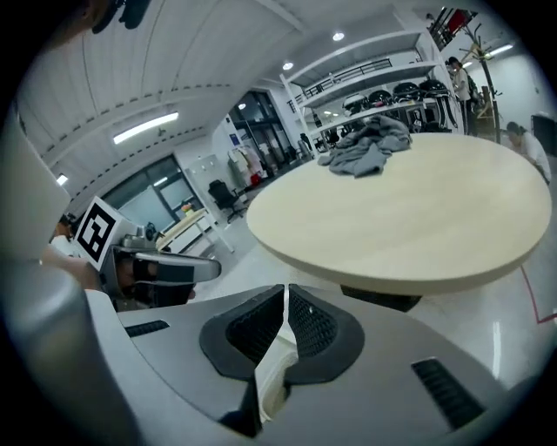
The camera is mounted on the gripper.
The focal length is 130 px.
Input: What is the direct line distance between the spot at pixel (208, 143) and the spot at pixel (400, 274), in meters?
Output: Around 5.10 m
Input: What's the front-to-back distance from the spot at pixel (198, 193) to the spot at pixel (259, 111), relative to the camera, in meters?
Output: Around 1.57 m
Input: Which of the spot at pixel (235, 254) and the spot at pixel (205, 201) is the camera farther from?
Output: The spot at pixel (205, 201)
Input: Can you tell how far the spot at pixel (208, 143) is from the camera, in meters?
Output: Around 3.58 m
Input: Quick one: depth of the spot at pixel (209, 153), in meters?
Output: Around 3.64 m
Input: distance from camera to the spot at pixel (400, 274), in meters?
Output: Around 0.08 m
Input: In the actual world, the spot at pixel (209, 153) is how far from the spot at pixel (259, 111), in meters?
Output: Around 3.54 m
